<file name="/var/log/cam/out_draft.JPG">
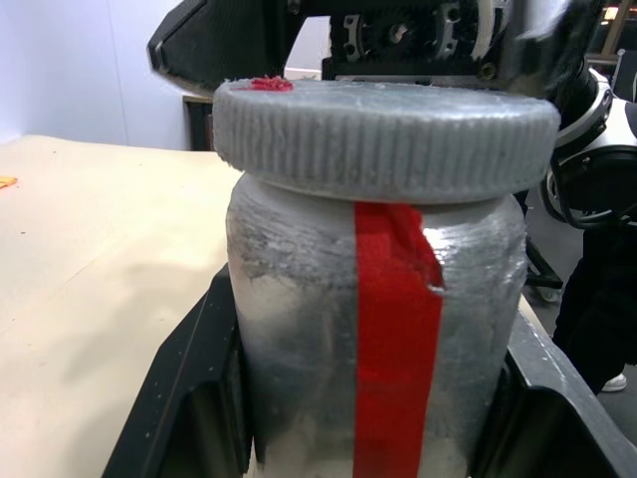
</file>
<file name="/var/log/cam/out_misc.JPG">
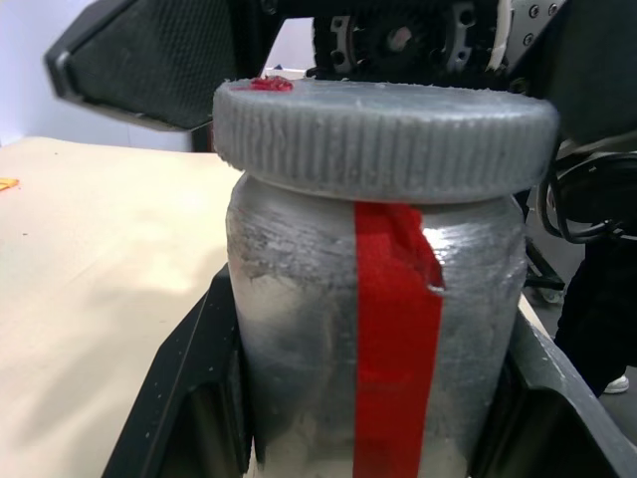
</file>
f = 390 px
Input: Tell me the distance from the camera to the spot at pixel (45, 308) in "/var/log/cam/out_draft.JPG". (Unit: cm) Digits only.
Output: 30.1
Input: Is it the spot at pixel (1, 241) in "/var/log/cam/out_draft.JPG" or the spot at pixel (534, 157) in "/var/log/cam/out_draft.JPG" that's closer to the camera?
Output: spot at pixel (534, 157) in "/var/log/cam/out_draft.JPG"
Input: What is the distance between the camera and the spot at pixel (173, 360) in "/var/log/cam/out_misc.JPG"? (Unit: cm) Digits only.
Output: 6.0
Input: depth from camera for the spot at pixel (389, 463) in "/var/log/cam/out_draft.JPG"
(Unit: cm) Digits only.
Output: 6.0
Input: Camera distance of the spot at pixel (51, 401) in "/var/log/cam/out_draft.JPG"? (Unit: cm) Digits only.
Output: 22.6
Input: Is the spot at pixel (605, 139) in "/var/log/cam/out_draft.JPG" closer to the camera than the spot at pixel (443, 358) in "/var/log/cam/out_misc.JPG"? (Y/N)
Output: N
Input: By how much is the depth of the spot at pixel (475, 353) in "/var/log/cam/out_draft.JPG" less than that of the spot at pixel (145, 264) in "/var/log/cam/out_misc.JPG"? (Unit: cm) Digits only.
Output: 30.6
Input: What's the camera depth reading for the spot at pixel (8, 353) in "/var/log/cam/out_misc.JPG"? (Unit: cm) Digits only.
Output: 25.8
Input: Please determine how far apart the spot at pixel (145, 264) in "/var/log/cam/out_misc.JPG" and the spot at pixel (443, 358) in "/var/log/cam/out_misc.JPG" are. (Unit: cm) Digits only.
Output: 35.5
